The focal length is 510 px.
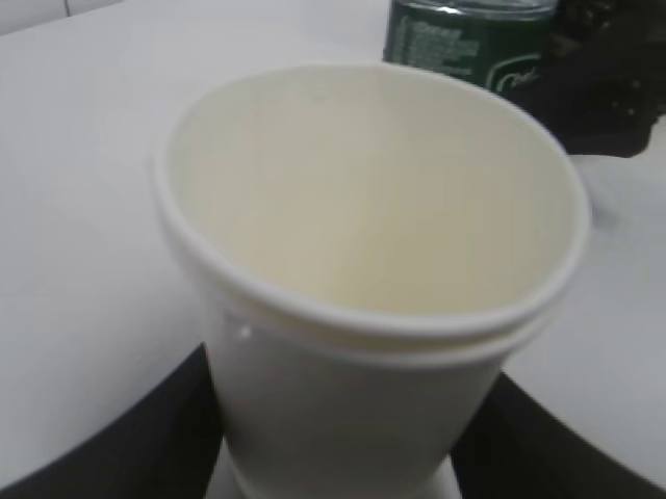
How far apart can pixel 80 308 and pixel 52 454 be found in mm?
46

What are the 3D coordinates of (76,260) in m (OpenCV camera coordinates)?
(-0.082, 0.009, 0.165)

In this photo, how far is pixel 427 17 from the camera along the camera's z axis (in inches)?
6.20

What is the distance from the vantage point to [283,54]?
13.27 inches

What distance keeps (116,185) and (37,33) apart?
0.666 ft

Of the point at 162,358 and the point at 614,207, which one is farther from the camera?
the point at 614,207

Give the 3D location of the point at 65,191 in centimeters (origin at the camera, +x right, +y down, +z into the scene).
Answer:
(-10.1, -1.5, 19.5)

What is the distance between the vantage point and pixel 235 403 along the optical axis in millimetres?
86

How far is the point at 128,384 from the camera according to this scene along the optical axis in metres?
0.128

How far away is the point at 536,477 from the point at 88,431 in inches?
3.78

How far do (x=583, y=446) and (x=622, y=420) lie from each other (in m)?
0.061

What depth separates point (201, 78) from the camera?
29.4cm

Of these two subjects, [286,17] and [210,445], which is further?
[286,17]

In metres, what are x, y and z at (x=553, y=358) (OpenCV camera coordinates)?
(0.061, 0.035, 0.144)

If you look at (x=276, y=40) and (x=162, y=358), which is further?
(x=276, y=40)

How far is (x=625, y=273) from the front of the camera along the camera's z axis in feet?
0.580

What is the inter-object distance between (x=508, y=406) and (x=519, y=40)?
0.120 m

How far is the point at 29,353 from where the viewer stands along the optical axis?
0.135 m

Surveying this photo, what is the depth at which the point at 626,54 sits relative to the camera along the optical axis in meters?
0.157

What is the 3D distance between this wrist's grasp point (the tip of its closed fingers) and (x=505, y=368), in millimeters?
49

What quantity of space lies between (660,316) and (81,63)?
1.014ft

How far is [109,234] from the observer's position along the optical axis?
176 millimetres

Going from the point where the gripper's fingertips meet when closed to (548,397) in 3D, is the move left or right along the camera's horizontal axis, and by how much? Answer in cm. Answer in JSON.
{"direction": "right", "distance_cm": 5.4}

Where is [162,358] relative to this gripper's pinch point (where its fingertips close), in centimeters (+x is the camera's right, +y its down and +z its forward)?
(-4.7, 0.1, 1.5)

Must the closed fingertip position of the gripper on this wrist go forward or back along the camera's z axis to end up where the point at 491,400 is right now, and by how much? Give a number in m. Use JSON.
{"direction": "back", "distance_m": 0.027}

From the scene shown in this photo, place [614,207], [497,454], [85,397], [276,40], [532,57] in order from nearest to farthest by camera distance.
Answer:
1. [497,454]
2. [85,397]
3. [532,57]
4. [614,207]
5. [276,40]

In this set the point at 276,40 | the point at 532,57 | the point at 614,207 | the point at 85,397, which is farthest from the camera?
the point at 276,40
